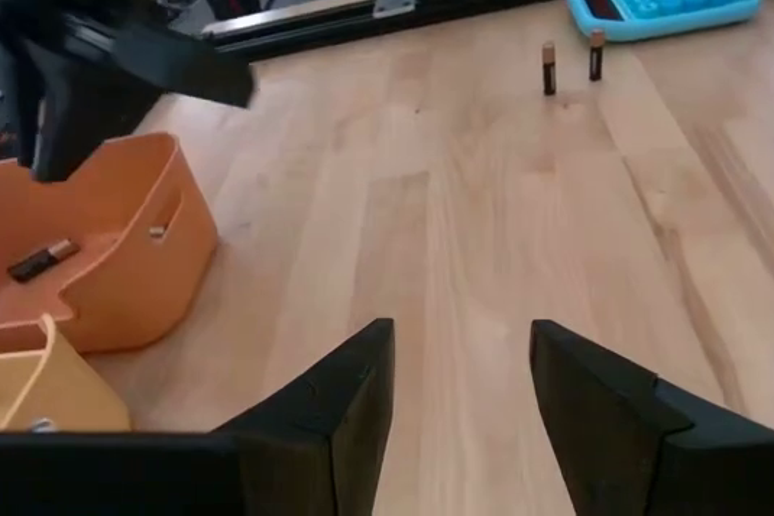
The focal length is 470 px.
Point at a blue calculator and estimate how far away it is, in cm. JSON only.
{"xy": [632, 18], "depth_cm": 42.0}
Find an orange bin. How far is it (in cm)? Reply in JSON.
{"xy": [101, 315], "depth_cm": 26.5}
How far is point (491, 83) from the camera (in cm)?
43.7
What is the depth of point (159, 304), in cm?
29.1
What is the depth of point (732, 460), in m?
0.05
